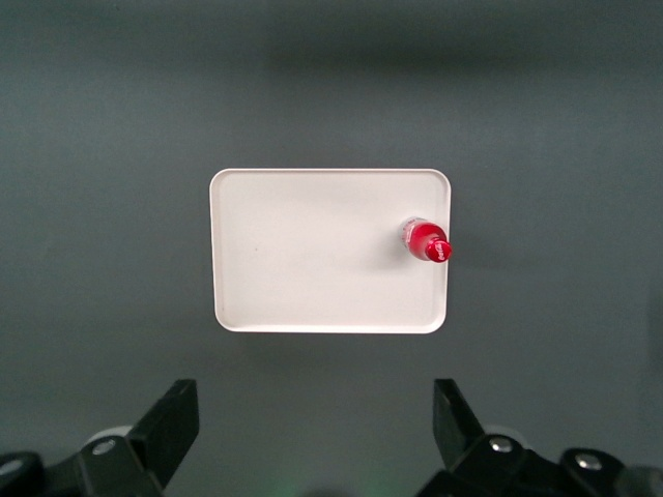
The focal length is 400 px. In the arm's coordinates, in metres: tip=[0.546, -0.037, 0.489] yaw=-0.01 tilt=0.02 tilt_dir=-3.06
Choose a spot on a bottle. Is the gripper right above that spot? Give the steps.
Bottle: pixel (425, 238)
Where the gripper would land: (338, 241)
Gap right in the picture ≈ 0.111 m
Gap up in the picture ≈ 0.019 m
Picture right, in the arm's axes = (cos(yaw), sin(yaw)) = (cos(-0.01), sin(-0.01)) = (1.000, -0.010)
Picture up, in the arm's axes = (-sin(yaw), cos(yaw)) = (0.010, 1.000)
Move = gap right · picture right + gap up · picture up = 0.111 · (1.000, -0.010) + 0.019 · (0.010, 1.000) = (0.111, 0.018) m
Target = tip + move = (0.546, -0.037) + (0.111, 0.018) = (0.657, -0.019) m
Length of the move = √(0.111² + 0.018²) = 0.112 m
Lined up (within 0.02 m)? 0.112 ≥ 0.02, so no
